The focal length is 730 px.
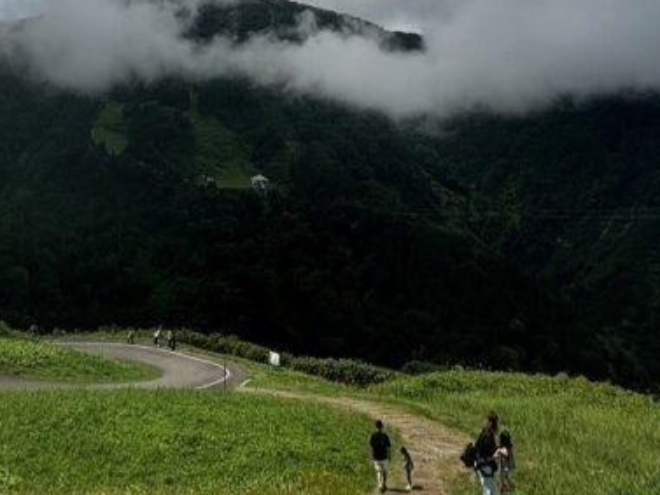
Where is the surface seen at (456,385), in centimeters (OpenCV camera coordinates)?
(657, 750, 4192)

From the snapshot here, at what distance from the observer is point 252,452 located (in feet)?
71.8

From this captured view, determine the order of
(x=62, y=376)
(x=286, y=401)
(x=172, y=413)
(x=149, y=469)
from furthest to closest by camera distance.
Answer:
(x=62, y=376)
(x=286, y=401)
(x=172, y=413)
(x=149, y=469)

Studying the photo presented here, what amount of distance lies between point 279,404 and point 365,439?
4889 mm

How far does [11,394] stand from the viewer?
1035 inches

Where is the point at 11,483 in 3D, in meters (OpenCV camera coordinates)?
(-8.00, 5.95, 17.74)

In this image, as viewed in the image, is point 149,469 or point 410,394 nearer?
point 149,469

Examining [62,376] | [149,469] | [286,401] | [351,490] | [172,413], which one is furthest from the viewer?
[62,376]

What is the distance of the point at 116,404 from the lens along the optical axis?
25906 mm

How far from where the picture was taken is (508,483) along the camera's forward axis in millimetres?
18809

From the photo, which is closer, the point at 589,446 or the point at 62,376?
the point at 589,446

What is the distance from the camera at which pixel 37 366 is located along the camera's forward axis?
38.0 metres

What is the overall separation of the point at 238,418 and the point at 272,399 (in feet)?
16.2

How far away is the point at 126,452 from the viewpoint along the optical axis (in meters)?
21.0

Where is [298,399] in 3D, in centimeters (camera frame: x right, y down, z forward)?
(-155, 670, 3277)

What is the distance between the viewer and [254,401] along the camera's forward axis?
96.6 ft

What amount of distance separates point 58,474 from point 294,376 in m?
29.0

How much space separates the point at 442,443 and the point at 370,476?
6.20 metres

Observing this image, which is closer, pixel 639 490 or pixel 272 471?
pixel 639 490

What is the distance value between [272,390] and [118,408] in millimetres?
14202

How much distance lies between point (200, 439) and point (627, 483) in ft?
38.4

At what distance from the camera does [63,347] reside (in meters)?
48.0

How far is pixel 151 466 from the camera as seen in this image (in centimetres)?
2013
